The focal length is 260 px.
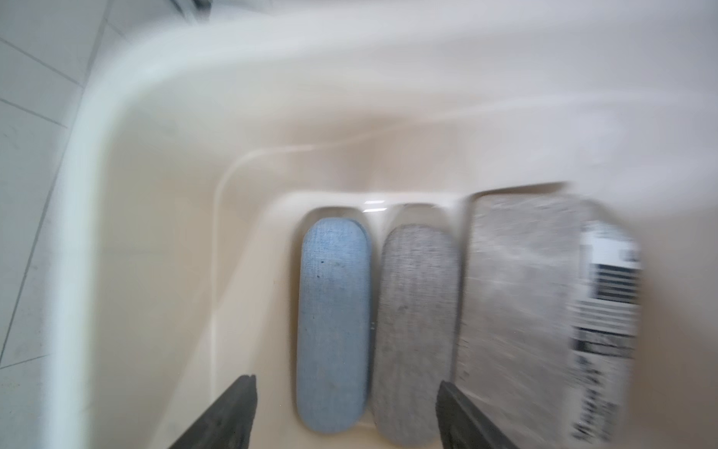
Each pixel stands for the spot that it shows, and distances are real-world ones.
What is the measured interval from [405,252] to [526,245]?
3.21 inches

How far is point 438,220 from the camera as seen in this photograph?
22.8 cm

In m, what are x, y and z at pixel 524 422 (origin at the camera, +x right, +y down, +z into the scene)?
(0.108, 0.121, 0.166)

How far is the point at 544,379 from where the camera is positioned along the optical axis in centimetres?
16.4

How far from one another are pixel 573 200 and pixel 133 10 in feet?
1.341

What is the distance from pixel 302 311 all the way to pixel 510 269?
157mm

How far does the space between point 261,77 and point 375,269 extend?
0.179 m

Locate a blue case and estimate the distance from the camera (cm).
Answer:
[333,326], 19.6 cm

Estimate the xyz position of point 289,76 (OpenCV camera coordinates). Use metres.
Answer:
(-0.019, -0.037, 0.069)

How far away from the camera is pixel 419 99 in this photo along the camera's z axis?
0.243 feet

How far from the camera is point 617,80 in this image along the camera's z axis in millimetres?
71

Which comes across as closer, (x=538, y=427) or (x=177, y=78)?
(x=177, y=78)

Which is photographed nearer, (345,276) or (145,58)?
(145,58)

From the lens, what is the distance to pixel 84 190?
2.62 inches

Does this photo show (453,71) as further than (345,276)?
No

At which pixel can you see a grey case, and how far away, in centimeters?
(415,330), 19.2 centimeters

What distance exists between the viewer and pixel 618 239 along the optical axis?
0.566 ft

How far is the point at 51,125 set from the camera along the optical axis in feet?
0.688

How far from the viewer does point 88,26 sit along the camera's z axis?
22.2 cm
